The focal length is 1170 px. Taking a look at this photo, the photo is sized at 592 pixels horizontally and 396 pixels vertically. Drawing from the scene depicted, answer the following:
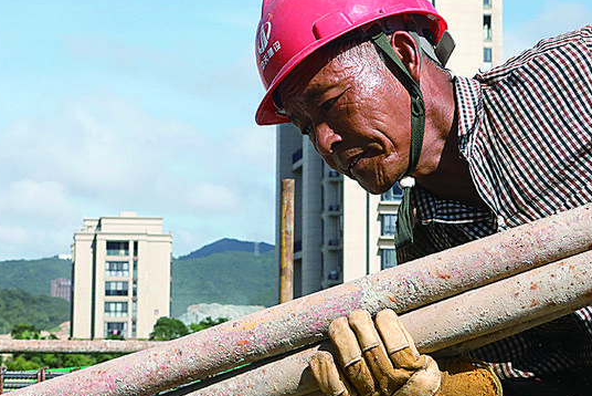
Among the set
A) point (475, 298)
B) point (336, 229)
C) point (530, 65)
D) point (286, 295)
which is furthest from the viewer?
point (336, 229)

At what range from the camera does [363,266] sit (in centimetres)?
5541

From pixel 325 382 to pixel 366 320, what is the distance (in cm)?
16

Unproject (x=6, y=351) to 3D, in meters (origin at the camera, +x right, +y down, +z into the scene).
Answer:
(-1.52, 0.80, 6.30)

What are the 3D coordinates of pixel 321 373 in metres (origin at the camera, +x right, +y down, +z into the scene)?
(0.06, 0.37, 2.50)

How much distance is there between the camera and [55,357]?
4890cm

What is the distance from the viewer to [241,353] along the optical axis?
2542 millimetres

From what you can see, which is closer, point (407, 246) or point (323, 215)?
point (407, 246)

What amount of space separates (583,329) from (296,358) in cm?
75

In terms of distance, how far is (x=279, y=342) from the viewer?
2544 mm

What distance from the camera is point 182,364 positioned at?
257 centimetres

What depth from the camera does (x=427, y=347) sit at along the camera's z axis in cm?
252

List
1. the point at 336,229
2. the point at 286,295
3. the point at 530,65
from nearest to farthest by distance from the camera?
1. the point at 530,65
2. the point at 286,295
3. the point at 336,229

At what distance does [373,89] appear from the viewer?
298 cm

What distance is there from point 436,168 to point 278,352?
0.76 m

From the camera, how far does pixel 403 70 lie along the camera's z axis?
3.01 meters

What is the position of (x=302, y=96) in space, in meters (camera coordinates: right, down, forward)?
(0.02, -0.27, 3.07)

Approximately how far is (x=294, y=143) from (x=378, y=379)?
218ft

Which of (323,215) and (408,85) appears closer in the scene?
(408,85)

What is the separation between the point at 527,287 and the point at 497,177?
529 mm

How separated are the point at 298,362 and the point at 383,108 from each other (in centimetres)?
75

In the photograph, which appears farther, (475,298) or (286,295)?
(286,295)

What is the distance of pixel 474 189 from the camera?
306 centimetres
